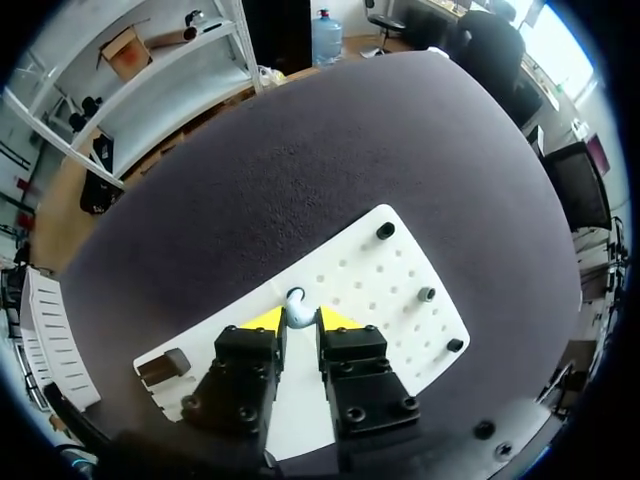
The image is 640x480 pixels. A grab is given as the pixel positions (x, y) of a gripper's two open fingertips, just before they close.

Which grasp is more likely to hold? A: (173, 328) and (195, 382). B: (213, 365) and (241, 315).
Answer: A

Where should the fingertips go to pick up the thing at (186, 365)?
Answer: [[165, 337], [213, 375]]

